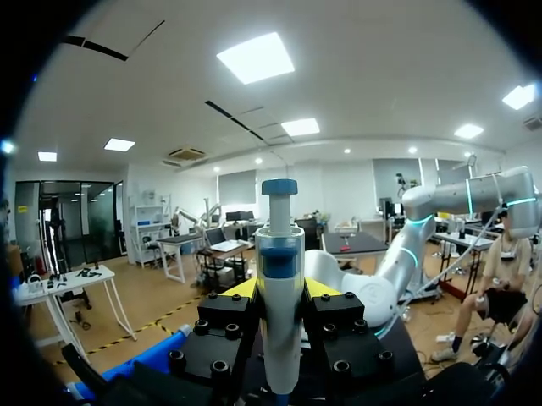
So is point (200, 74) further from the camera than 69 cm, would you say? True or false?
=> True
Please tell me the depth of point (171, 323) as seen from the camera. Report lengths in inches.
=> It's roughly 57.8 in from the lens.
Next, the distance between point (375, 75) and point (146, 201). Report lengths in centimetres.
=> It's about 526.5 cm.
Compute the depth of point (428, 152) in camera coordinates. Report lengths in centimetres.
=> Maybe 346.3 cm.
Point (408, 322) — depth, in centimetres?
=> I'd estimate 119.7 cm.
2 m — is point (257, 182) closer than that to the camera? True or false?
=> False
